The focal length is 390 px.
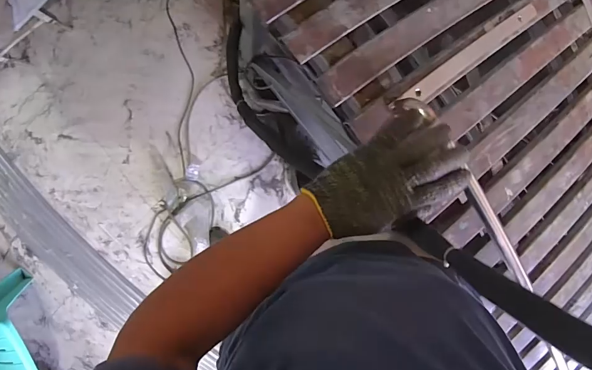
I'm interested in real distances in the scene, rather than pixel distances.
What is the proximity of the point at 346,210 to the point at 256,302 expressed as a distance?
14.3 centimetres

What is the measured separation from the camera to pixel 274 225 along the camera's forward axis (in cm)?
43.5

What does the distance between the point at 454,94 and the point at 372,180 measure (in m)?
0.248

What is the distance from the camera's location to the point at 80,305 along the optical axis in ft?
4.506

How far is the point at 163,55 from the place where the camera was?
1.272 metres

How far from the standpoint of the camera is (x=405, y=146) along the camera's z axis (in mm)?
418

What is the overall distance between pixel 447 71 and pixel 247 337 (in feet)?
1.537

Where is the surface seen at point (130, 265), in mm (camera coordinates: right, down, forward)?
(-642, 289, 1367)

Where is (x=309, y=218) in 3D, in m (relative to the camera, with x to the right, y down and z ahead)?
(0.016, 0.038, 0.444)

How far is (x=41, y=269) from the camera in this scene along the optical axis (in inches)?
51.76

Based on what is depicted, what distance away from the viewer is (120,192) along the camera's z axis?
4.438 ft

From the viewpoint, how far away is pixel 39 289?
50.94 inches

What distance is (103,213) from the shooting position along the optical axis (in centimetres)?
134.4

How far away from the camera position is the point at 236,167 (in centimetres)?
139.5

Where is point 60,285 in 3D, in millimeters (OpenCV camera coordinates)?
(-995, 375, 1346)
